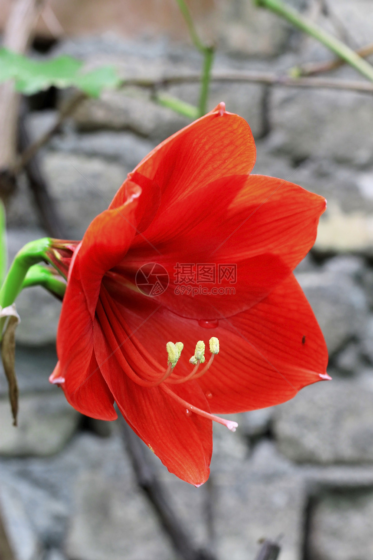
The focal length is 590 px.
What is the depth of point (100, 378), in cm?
23.3
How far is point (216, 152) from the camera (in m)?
0.227
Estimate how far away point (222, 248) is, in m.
0.248
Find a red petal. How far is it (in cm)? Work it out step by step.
Location: (224, 239)
Opposite edges: (112, 291), (323, 202)
Size in pixels = √((323 − 112)² + (291 − 202)²) = 229 px
Actual size ≈ 9.5 cm
Distance from the camera = focal length × actual size ÷ size in pixels = 590 × 9.5 ÷ 229 = 24.5 cm
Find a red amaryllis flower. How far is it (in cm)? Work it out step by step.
Location: (199, 299)
Opposite edges: (152, 448), (238, 117)
Size in pixels = √((238 − 152)² + (448 − 117)²) = 342 px
Actual size ≈ 14.0 cm
Distance from the camera = focal length × actual size ÷ size in pixels = 590 × 14.0 ÷ 342 = 24.2 cm
